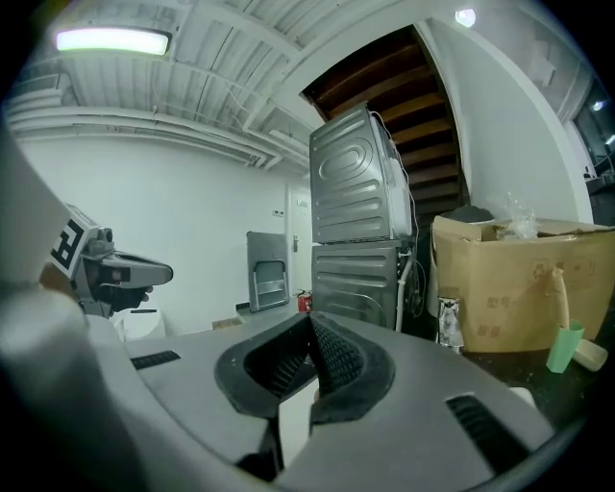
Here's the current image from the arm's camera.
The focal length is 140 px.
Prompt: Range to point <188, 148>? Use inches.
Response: 56.4

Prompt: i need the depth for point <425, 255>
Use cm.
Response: 132.8

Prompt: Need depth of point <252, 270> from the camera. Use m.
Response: 1.816

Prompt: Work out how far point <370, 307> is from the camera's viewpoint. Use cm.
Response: 63.5

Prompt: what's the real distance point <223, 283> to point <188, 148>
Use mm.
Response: 1909

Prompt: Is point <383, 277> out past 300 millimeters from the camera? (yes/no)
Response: yes

